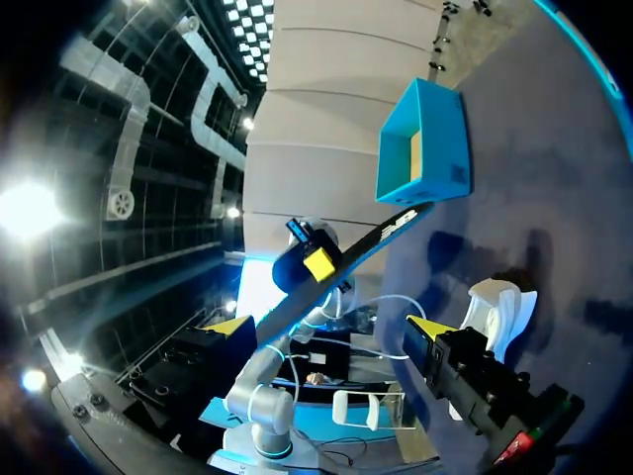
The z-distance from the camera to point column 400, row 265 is 81 cm.
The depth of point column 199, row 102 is 326 cm.
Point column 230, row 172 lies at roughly 551 cm from the camera.
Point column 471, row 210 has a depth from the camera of 40 cm.
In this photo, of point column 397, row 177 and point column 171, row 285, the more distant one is point column 171, row 285.
